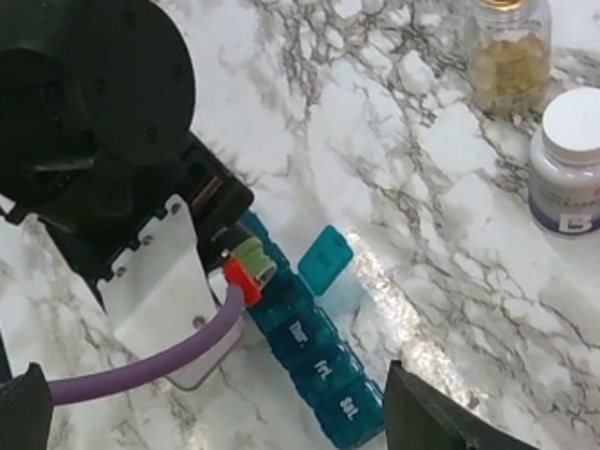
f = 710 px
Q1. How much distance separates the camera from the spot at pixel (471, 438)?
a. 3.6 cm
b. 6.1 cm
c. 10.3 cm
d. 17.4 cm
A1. c

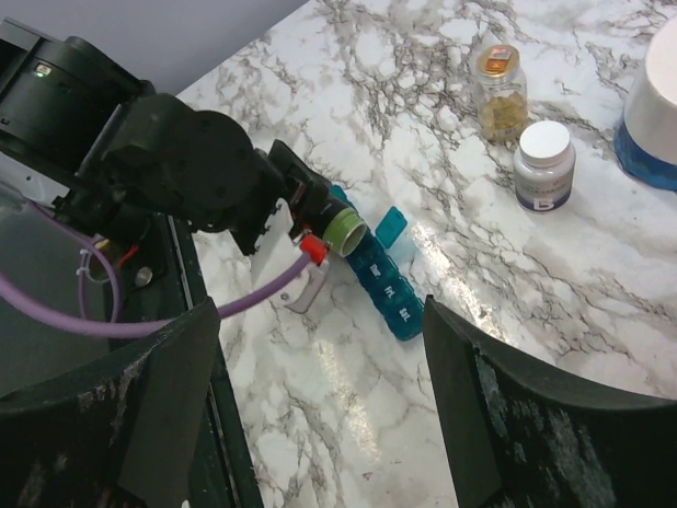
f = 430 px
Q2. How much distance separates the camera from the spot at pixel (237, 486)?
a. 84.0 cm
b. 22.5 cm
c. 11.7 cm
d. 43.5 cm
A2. d

